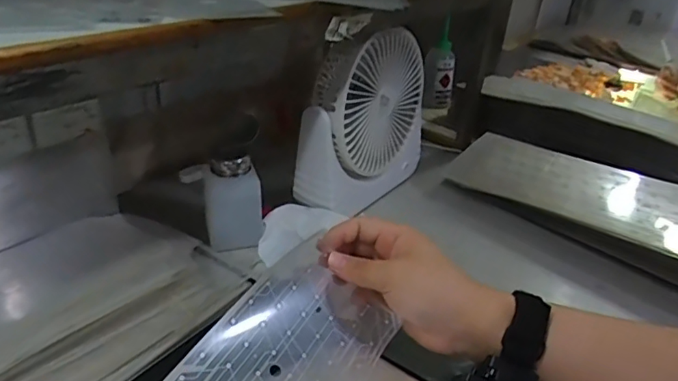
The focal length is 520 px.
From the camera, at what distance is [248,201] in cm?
53.1

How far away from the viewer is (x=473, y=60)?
0.806 meters

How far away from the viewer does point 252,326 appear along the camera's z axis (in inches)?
14.62

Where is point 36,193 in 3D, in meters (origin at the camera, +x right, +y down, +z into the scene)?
(-0.267, 0.003, 0.462)

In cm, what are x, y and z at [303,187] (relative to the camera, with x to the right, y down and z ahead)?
(-4.0, -0.3, 58.9)

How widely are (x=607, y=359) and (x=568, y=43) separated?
1.600 meters

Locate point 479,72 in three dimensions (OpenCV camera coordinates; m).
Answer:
(0.211, -0.179, 0.789)

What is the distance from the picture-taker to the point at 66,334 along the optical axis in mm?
376

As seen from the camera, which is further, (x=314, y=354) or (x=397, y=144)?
(x=397, y=144)

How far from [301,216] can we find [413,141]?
19.7cm

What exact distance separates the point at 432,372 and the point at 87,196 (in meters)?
0.356

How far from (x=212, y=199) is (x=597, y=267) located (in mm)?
411

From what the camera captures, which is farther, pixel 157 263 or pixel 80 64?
pixel 157 263

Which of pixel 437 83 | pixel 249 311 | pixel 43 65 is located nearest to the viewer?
pixel 43 65

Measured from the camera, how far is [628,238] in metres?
0.533

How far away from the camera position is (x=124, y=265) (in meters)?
0.441

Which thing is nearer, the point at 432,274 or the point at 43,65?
the point at 43,65

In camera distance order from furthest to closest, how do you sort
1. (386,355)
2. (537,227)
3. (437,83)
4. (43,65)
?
(437,83)
(537,227)
(386,355)
(43,65)

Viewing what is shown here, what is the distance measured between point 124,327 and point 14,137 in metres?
0.182

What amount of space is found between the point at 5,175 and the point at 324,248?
27.4 centimetres

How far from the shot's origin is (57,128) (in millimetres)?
453

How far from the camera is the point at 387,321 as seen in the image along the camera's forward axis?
0.425 metres

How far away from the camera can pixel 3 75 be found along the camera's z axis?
0.257 m
